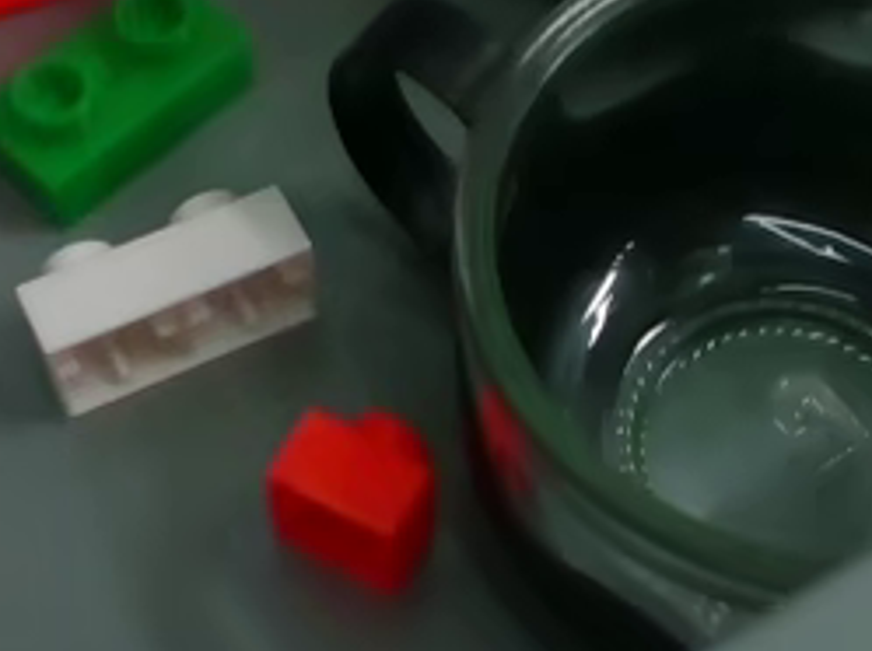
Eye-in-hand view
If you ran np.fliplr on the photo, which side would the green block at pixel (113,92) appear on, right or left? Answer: right
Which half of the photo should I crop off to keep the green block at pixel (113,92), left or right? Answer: right
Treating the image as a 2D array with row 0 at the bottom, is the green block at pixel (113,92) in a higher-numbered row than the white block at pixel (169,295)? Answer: yes
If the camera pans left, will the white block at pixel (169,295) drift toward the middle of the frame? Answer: yes
